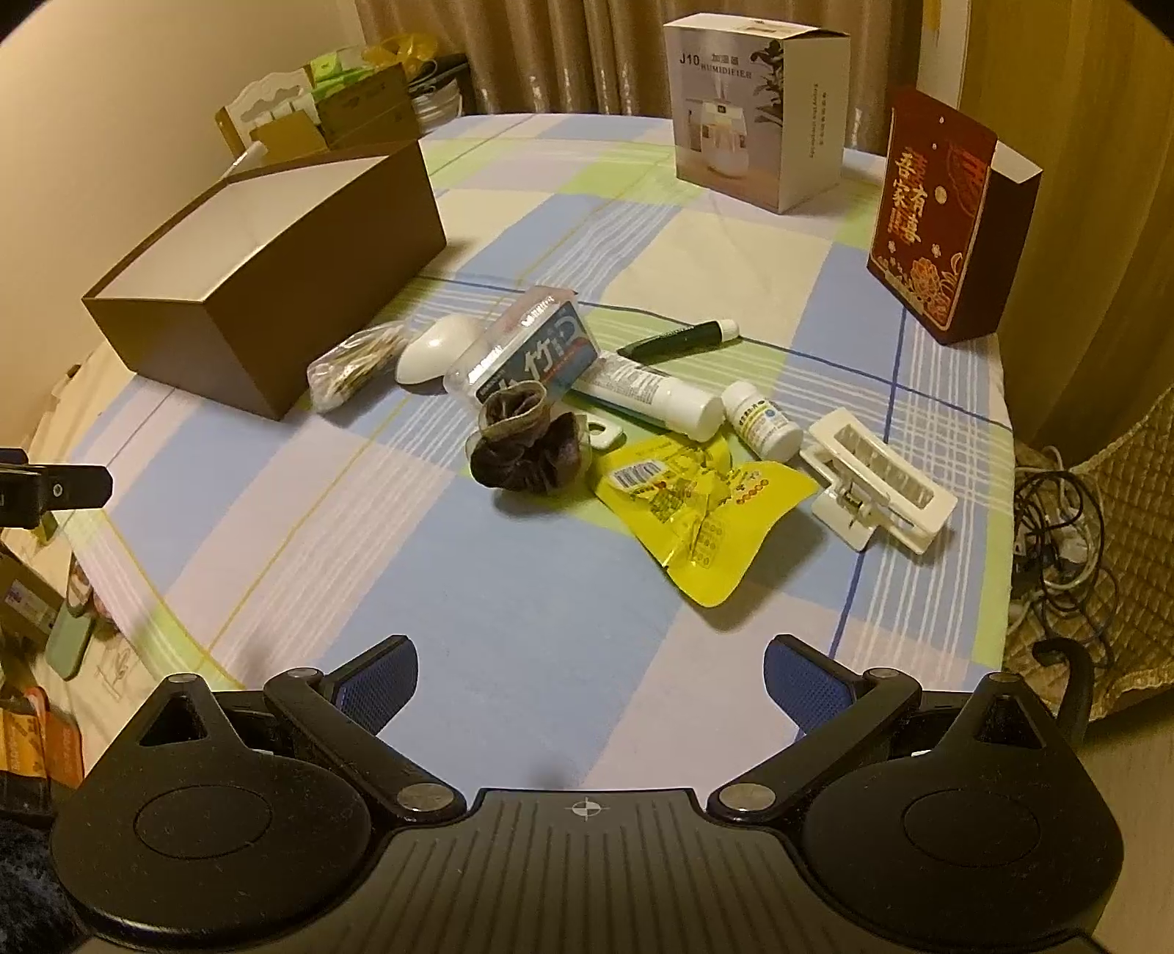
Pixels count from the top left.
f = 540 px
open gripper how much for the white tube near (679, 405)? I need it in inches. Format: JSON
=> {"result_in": 1.1}
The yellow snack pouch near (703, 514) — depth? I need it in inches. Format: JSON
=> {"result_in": 10.0}
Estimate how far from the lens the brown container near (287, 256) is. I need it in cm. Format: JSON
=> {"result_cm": 31.7}
